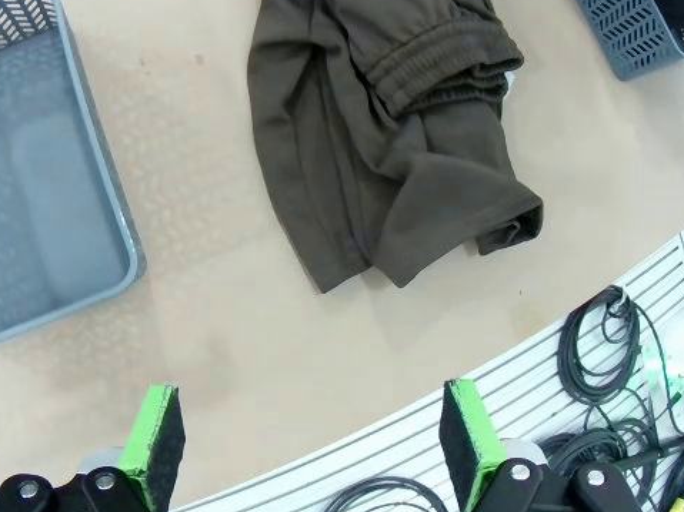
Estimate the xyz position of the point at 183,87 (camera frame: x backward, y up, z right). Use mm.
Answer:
(-475, 167, -155)

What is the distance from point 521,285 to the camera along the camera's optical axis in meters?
0.551

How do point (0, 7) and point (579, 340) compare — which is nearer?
point (0, 7)

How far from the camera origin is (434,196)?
1.434ft

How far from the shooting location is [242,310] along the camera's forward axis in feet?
1.578

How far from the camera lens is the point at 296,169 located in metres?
0.485

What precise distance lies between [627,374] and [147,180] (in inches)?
29.89

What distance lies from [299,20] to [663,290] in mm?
742

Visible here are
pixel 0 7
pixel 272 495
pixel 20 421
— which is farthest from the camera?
pixel 272 495

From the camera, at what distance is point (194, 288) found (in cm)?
47.1

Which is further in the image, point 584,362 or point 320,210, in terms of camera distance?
point 584,362

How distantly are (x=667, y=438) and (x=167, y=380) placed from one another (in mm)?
842

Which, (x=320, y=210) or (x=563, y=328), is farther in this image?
(x=563, y=328)

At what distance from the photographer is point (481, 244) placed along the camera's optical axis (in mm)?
512

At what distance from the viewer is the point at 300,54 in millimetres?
473

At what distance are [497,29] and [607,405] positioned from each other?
0.615 meters

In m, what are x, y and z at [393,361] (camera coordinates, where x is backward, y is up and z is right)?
(-0.513, -0.107, 0.053)

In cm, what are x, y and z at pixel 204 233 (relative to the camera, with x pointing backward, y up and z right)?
(-47.6, 2.1, -12.9)

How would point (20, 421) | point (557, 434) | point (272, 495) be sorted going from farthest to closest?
point (557, 434)
point (272, 495)
point (20, 421)

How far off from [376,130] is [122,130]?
24.5 centimetres

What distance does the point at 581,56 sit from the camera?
1.940ft

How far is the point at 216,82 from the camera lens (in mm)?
483

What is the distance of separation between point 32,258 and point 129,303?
106 mm
